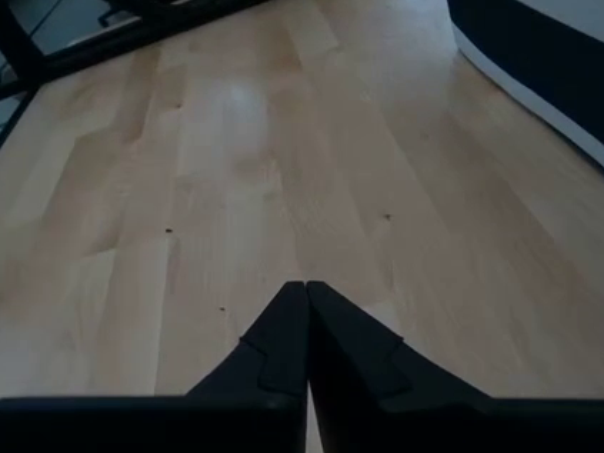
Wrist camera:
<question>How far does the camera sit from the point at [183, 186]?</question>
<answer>370 mm</answer>
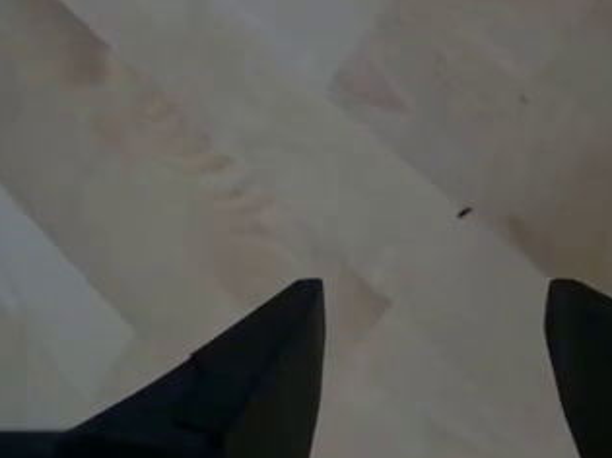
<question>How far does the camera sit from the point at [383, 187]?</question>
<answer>221 mm</answer>
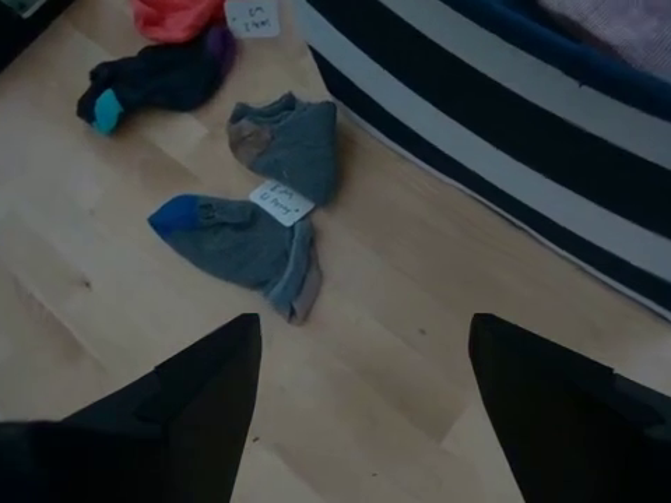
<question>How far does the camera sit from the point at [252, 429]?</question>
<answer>350 mm</answer>
